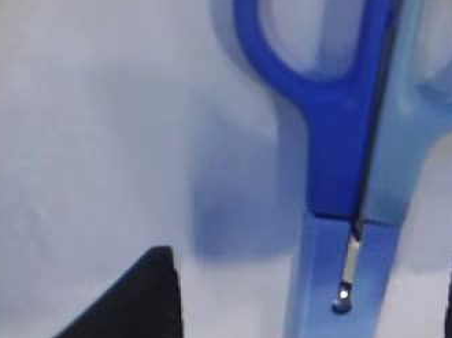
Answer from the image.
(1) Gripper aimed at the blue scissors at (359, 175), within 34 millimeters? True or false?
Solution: True
